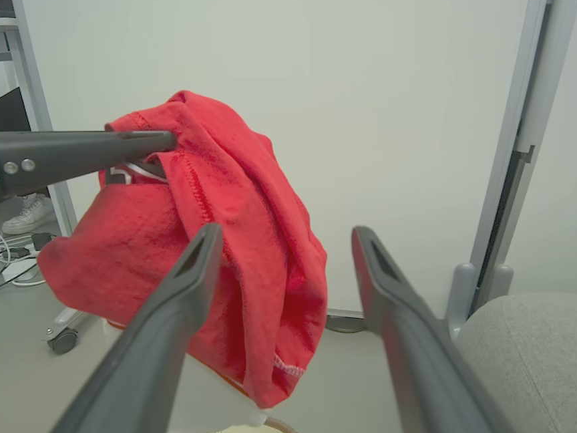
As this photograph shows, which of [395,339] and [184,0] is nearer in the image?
[395,339]

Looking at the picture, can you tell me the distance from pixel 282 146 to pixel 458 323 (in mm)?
577

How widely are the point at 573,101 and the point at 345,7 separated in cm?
43.0

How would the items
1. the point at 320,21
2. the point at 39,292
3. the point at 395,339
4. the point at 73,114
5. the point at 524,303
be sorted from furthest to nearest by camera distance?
the point at 39,292 > the point at 73,114 > the point at 320,21 > the point at 524,303 > the point at 395,339

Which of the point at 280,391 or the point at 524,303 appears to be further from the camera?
the point at 524,303

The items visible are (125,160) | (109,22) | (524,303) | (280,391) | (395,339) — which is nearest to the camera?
(395,339)

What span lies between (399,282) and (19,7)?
3.053 feet

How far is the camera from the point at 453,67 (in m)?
0.56

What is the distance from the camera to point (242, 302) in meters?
0.16

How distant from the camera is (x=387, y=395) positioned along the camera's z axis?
685mm

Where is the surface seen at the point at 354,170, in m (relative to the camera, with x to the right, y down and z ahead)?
(0.135, -0.095, 0.666)

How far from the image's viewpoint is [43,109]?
72.8cm

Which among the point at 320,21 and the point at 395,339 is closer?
the point at 395,339

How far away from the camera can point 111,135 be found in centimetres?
15.5

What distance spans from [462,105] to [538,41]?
6.02 inches

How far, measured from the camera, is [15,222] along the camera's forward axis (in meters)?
1.35

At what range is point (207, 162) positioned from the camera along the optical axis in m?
0.17

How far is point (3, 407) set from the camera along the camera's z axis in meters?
0.65

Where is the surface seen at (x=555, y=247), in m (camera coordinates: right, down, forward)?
(0.558, 0.065, 0.661)

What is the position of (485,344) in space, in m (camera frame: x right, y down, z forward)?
(0.256, 0.166, 0.413)

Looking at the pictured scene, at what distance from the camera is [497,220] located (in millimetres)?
670

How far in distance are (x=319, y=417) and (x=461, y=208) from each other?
510mm

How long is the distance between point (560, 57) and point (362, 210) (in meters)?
0.43
